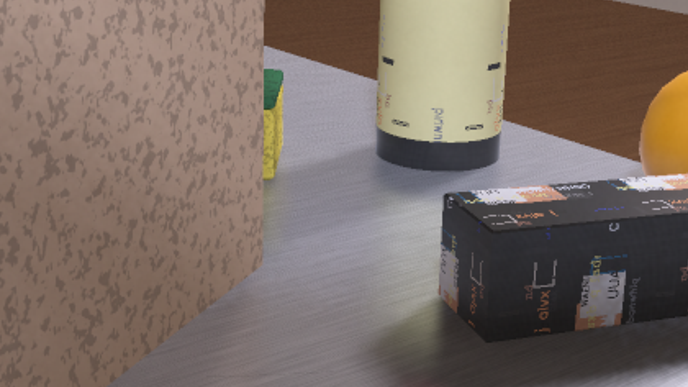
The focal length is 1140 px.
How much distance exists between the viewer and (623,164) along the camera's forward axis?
57.7cm

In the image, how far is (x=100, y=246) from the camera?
1.085 ft

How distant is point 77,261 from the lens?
1.053 ft

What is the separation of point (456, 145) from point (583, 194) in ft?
0.516

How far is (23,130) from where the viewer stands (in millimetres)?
290

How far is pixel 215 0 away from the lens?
0.373 meters

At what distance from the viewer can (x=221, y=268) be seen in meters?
0.406

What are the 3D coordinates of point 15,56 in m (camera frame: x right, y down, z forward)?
(-0.080, -0.034, 0.282)

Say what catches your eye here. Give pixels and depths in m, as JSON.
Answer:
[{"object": "box", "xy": [674, 245], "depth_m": 0.388}, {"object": "bottle", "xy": [444, 20], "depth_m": 0.535}]

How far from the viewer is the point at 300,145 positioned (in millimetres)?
596

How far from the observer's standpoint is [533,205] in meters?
0.389

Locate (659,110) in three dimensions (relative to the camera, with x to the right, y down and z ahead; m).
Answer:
(0.134, -0.035, 0.476)
